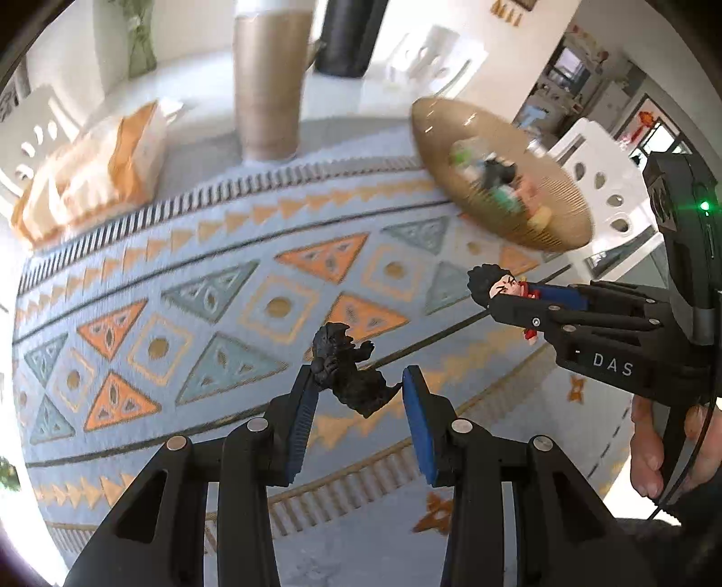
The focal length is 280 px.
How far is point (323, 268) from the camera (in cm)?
22.0
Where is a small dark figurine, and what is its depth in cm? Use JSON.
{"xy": [362, 390], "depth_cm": 11.6}
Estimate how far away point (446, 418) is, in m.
0.083
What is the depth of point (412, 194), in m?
0.283
